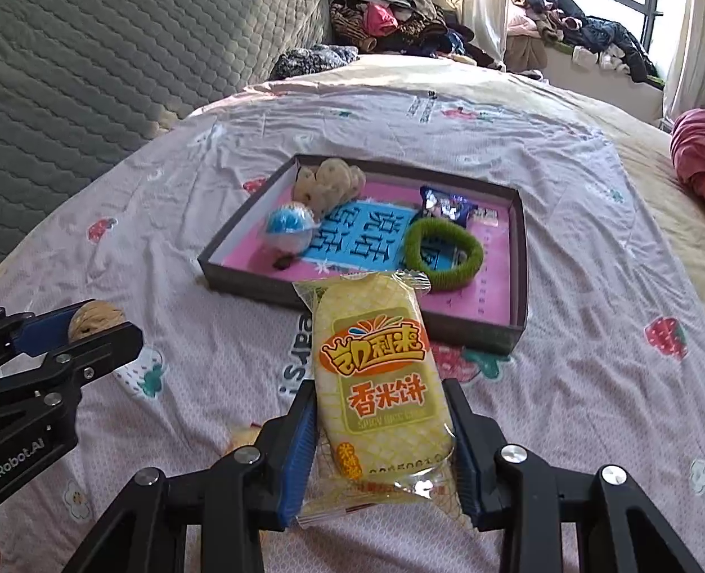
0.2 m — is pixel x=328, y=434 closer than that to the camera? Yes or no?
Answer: Yes
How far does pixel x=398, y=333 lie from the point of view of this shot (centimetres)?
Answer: 11.2
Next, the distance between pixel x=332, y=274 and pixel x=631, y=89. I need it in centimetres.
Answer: 294.2
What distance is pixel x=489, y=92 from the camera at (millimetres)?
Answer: 907
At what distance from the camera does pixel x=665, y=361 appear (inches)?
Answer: 9.0
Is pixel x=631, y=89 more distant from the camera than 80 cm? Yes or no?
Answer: Yes
